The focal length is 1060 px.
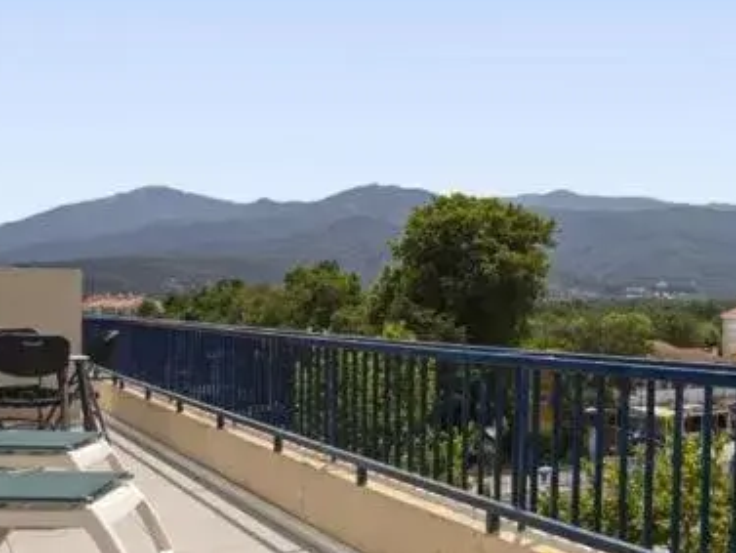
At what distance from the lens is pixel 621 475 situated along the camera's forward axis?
3592mm

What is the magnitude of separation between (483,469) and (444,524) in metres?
0.28

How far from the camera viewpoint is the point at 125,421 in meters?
10.7

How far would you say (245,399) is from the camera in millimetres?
7518

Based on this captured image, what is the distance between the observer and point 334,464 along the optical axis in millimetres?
5796

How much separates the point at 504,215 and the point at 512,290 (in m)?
3.42

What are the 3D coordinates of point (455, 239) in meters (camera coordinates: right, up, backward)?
(4.02, 1.61, -46.55)

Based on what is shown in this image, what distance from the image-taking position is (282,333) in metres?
6.76

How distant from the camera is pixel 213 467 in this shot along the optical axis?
7.70 m

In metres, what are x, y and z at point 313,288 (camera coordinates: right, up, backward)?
(-3.23, -0.80, -68.81)

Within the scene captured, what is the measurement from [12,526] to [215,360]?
3.66 meters

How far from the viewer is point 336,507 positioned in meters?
5.40

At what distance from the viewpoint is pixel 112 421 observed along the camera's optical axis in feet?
36.5

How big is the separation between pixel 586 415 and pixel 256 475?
3260mm

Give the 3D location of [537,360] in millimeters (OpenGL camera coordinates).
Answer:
(662, -324, -4004)

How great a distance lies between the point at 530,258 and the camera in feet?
151
